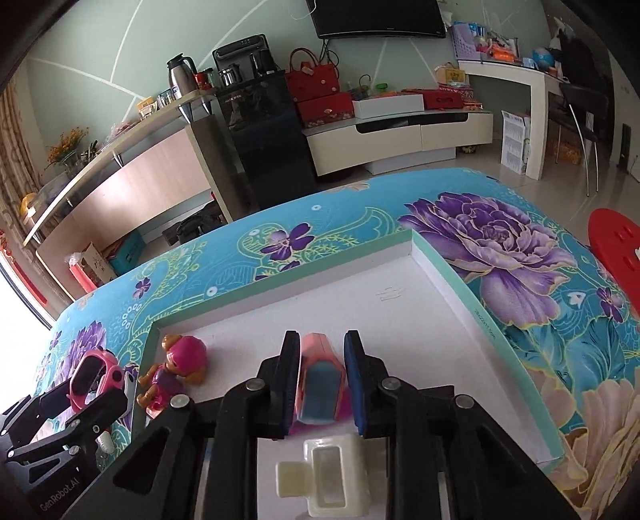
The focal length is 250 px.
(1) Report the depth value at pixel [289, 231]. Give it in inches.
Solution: Roughly 12.2 in
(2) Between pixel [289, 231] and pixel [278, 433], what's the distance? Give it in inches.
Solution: Roughly 10.5 in
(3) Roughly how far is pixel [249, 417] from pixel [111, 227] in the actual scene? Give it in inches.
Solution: Roughly 70.6 in
